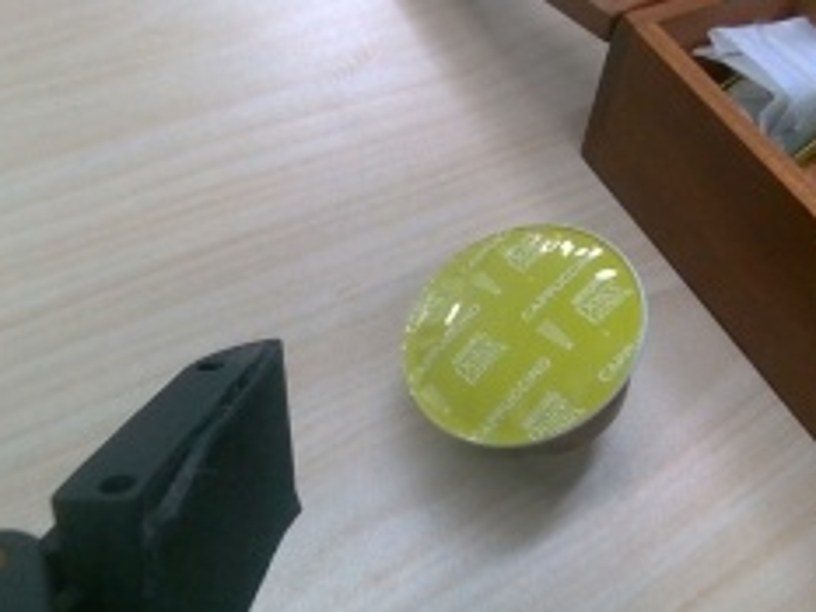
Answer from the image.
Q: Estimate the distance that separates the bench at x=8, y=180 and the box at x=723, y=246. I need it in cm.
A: 19.3 centimeters
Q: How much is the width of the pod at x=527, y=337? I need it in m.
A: Close to 0.052 meters.
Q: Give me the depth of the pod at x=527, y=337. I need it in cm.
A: It's 16.1 centimeters away.
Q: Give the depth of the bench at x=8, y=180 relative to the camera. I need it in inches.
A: The bench at x=8, y=180 sits about 8.2 inches away.
